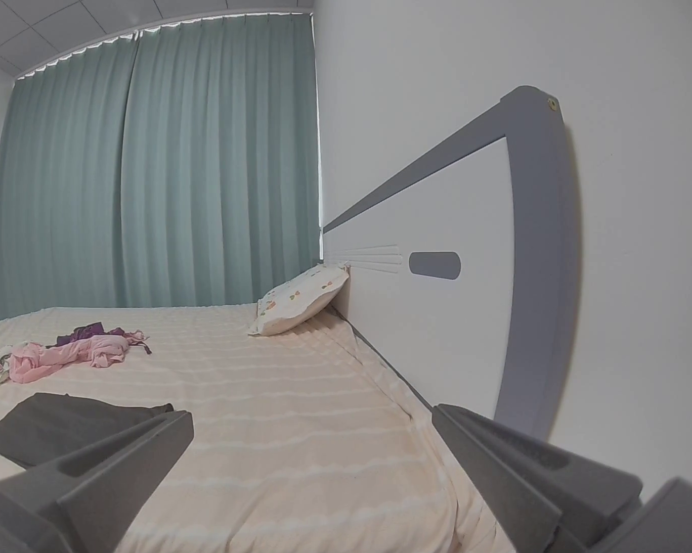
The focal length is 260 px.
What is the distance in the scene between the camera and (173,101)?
157.7 cm

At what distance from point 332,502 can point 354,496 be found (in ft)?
0.092

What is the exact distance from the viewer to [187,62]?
1568 mm

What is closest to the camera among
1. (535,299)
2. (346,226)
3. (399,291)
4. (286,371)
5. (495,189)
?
(535,299)

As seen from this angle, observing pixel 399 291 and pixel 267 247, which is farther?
pixel 267 247

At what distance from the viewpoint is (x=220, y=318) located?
115.2 cm

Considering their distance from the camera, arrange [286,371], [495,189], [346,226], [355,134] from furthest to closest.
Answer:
[346,226], [355,134], [286,371], [495,189]

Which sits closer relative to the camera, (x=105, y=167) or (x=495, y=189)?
(x=495, y=189)

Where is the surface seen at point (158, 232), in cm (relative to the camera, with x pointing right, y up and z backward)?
(-138.5, 33.9, -163.3)

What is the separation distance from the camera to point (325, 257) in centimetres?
152.8

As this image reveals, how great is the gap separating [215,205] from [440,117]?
176.6 centimetres

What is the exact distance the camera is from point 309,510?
0.237m

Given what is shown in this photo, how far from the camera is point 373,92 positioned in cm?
66.9

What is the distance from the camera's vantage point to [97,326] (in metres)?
0.707

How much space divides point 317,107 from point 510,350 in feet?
7.023

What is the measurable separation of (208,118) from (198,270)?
1.190m

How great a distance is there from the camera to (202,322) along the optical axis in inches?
42.42

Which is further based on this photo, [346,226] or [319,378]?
[346,226]

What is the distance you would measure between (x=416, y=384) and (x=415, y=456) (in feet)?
0.527

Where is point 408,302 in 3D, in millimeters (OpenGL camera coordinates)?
(125, -51, -519)

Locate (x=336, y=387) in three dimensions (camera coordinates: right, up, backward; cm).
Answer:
(-1.8, -24.8, -56.1)

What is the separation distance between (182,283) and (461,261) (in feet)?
6.326

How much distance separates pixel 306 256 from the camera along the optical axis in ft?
6.519
